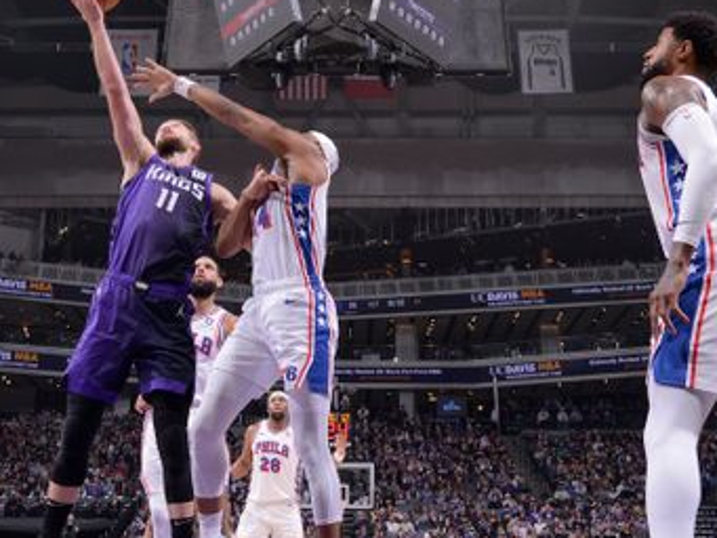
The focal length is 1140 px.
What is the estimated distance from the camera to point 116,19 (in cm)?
2696

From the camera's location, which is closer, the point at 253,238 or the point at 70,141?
the point at 253,238

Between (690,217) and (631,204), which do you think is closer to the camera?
(690,217)

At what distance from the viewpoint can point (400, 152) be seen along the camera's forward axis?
34.2 metres

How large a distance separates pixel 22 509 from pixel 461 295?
587 inches

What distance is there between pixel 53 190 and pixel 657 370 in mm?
32292

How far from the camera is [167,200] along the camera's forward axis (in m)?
5.11

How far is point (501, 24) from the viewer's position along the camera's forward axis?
1106 centimetres

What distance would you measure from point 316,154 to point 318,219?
333 mm

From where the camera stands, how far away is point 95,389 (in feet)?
16.0

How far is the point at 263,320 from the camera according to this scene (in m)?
5.47

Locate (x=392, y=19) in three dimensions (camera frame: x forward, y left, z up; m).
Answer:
(9.78, -0.29, 2.17)

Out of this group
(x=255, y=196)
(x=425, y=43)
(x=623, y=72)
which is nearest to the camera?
(x=255, y=196)

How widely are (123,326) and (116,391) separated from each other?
0.29m

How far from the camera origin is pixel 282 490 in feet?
32.6

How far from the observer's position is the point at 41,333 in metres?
38.9

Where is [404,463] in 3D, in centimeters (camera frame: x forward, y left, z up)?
(3281, -128, -542)

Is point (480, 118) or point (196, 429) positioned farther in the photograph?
point (480, 118)

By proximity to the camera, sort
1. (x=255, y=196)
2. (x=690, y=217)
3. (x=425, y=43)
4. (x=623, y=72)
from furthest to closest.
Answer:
(x=623, y=72), (x=425, y=43), (x=255, y=196), (x=690, y=217)

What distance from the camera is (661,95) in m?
4.07

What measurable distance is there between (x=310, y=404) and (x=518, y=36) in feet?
67.4

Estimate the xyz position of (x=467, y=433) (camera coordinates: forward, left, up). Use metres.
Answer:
(35.92, -3.35, -5.03)

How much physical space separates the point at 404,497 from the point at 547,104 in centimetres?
1234
